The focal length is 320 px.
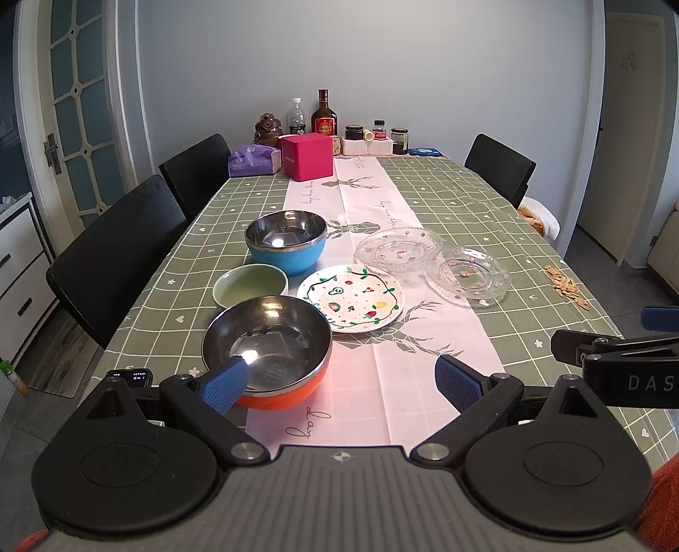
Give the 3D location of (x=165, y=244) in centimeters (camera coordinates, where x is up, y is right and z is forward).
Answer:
(8.3, -37.0, 59.6)

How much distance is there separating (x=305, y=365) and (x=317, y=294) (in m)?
0.16

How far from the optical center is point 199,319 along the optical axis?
15.98 inches

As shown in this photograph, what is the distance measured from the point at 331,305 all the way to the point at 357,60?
1.01 m

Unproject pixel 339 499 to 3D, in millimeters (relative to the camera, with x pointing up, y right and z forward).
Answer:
(-38, 0, 47)

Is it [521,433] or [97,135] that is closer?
[521,433]

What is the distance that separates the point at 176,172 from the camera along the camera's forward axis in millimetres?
715

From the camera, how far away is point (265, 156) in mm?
885

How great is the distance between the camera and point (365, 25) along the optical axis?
34.43 inches

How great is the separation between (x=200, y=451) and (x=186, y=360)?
1.100 feet

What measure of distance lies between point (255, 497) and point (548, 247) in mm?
699

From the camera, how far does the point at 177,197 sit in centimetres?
70.8

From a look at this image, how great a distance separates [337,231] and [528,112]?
115.6 centimetres

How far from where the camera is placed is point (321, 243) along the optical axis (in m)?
0.46

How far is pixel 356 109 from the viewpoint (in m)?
1.07

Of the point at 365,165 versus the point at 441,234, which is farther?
the point at 365,165

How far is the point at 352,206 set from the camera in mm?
702

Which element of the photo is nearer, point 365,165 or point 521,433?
point 521,433

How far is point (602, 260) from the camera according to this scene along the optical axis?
6.080 ft

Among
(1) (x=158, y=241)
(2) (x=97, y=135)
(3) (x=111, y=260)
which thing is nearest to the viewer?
(3) (x=111, y=260)

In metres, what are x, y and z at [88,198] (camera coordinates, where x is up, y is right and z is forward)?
(0.477, -1.413, 1.317)

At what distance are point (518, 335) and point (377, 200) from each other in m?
0.47

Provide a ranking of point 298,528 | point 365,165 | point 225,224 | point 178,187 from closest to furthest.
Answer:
point 298,528 < point 225,224 < point 178,187 < point 365,165
